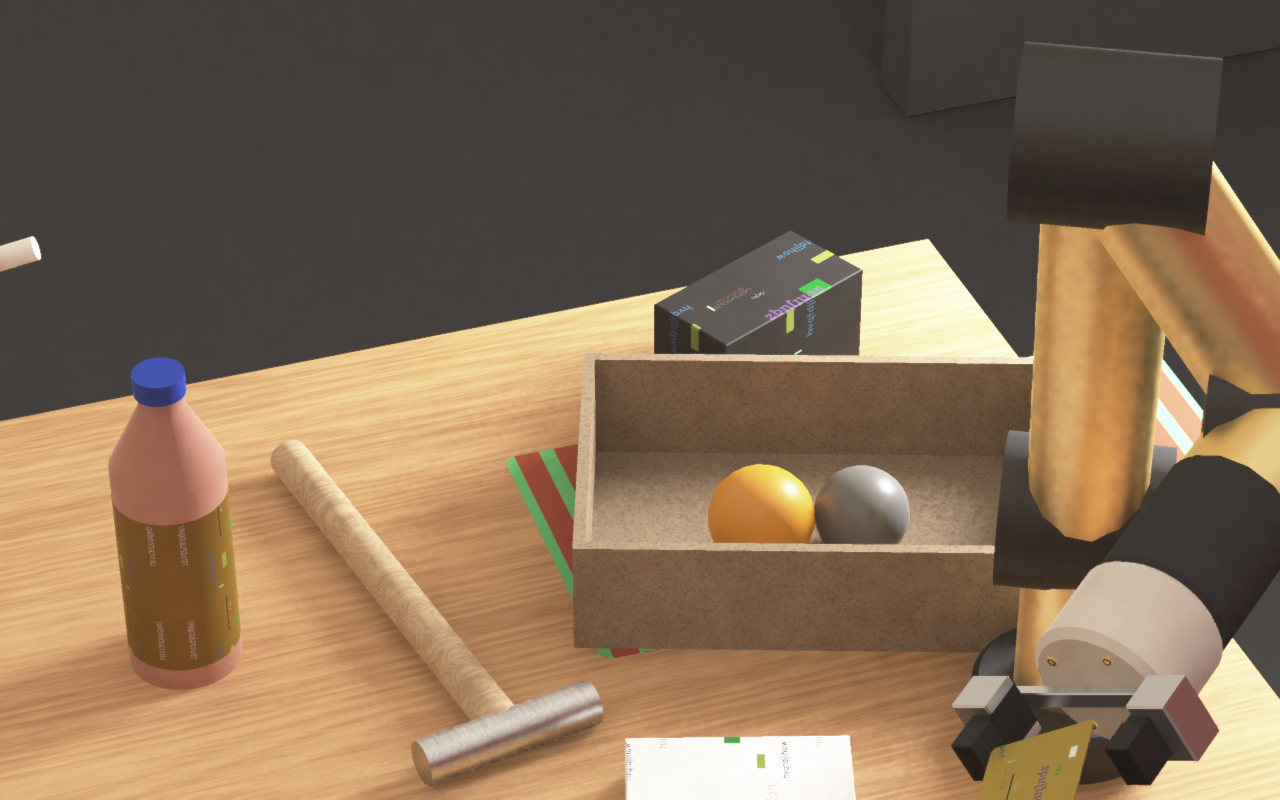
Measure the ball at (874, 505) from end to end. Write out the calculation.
Physical size ≈ 5.7 cm
Opposite edges: (814, 505), (908, 505)
Size in the image = 908 − 814 = 94 px
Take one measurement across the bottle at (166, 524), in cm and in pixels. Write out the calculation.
Physical size ≈ 6.6 cm
Opposite edges: (115, 529), (230, 518)
Size in the image = √((230 − 115)² + (529 − 518)²) = 116 px
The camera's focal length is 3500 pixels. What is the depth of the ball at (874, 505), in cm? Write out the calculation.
Depth = focal length × physical size / size in the image = 3500 × 5.7 / 94 = 212.2 cm
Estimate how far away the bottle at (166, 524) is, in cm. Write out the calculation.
Depth = focal length × physical size / size in the image = 3500 × 6.6 / 116 = 199.1 cm
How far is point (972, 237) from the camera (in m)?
3.99
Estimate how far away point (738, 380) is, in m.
2.21
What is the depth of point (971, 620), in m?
2.07
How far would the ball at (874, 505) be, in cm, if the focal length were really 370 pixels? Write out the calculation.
Depth = focal length × physical size / size in the image = 370 × 5.7 / 94 = 22.4 cm
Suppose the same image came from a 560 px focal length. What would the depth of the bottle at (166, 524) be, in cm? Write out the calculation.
Depth = focal length × physical size / size in the image = 560 × 6.6 / 116 = 31.9 cm
